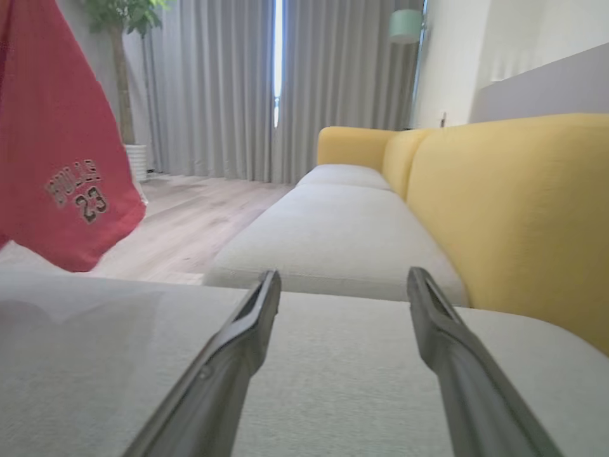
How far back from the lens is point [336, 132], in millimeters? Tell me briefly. The z-distance from the camera to point [336, 132] is 2768 mm.
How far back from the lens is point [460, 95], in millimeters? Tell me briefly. The z-distance from the camera to point [460, 95] is 1790 mm.
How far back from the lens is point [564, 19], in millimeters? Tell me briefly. The z-distance from the camera to point [564, 19] is 1265 mm.
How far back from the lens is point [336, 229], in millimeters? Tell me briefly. The z-distance from the camera to point [336, 229] is 813 mm.
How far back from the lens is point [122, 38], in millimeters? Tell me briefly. The z-distance from the camera to point [122, 38] is 3276 mm.
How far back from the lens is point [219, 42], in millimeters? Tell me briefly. The z-distance from the camera to point [219, 42] is 3505 mm.
